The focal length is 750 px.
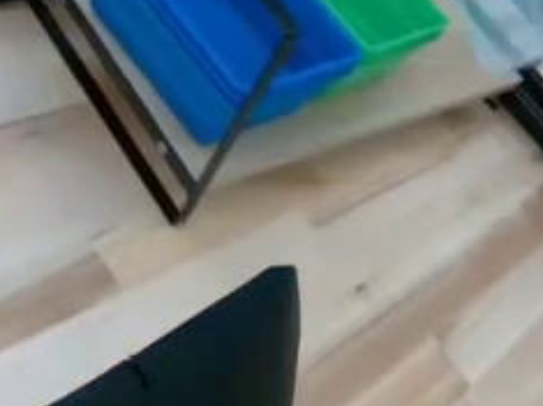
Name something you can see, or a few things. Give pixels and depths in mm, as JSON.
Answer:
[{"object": "table", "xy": [405, 289], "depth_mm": 557}]

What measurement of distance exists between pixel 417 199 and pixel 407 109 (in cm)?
7.6

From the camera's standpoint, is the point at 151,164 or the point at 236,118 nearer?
the point at 236,118

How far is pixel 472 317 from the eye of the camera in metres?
0.571

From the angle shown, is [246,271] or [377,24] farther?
[377,24]

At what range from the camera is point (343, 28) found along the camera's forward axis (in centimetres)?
49.5

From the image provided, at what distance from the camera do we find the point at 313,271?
1.732 feet

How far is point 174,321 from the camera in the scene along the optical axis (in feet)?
1.508

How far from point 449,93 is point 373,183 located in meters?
0.122

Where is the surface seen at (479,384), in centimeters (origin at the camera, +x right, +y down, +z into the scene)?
(15.2, 13.2, 53.4)

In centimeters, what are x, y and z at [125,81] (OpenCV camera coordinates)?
(-8.9, -7.7, 49.0)

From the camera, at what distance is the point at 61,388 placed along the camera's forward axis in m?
0.410

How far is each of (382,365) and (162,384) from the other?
45.2 cm

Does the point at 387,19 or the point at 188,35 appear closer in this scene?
the point at 188,35

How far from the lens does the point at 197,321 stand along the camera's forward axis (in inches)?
3.46

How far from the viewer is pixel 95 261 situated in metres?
0.460

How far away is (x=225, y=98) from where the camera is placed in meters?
0.430
